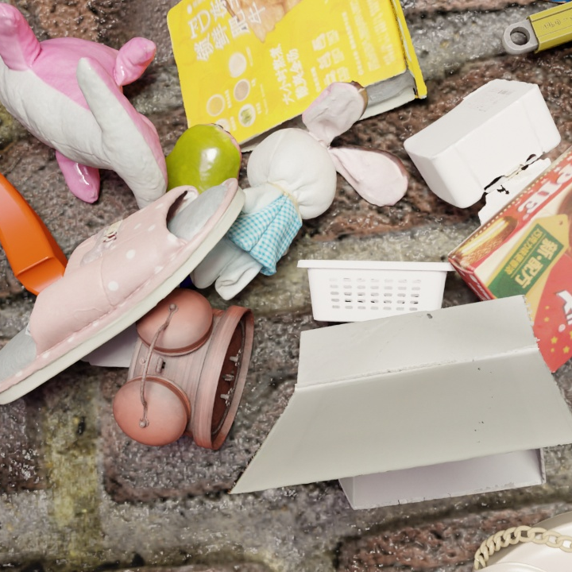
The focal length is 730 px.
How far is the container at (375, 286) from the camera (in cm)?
61.8
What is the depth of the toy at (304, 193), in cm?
62.7
